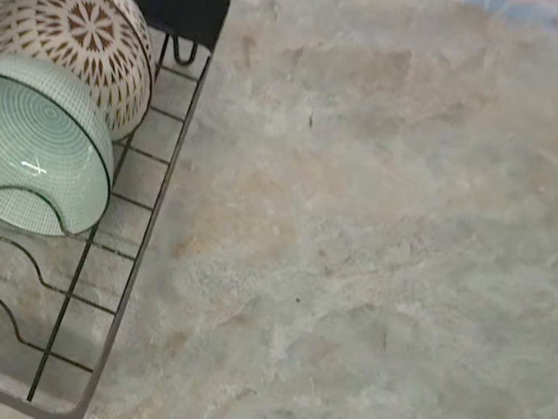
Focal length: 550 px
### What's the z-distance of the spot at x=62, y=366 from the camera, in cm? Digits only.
31.1

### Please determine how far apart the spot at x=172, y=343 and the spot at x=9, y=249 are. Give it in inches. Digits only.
4.8

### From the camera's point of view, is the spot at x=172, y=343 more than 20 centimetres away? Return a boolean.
True

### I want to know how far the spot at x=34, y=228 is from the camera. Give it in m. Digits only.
0.330

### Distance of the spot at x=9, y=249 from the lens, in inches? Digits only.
13.0

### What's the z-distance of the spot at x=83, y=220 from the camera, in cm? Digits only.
32.3

